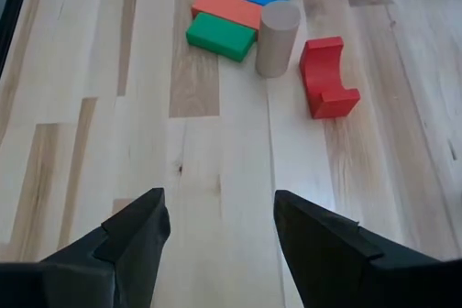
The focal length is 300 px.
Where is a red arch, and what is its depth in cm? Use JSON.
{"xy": [332, 101], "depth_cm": 22.7}
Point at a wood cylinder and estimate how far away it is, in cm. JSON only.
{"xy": [281, 15], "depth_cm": 22.3}
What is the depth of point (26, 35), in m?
0.332
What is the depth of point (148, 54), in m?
0.301
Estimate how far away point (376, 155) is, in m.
0.236
